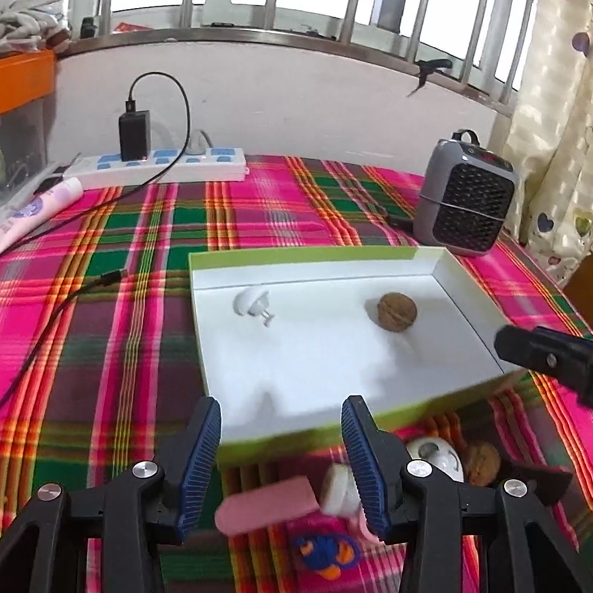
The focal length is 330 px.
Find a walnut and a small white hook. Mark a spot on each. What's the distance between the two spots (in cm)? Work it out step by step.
Walnut: pixel (396, 312), depth ≈ 23.6 cm
Small white hook: pixel (252, 304), depth ≈ 23.3 cm
Offset in the image plane ≈ 10.5 cm
Depth offset = 23.6 - 23.3 = 0.3 cm
Distance = √(offset in the image plane² + depth offset²) = √(10.5² + 0.3²) = 10.5 cm
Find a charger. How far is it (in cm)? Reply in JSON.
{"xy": [134, 136], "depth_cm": 35.4}
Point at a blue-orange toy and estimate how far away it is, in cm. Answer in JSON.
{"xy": [324, 553], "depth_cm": 12.3}
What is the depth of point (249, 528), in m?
0.125
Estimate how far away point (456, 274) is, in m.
0.281
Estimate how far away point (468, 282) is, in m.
0.268
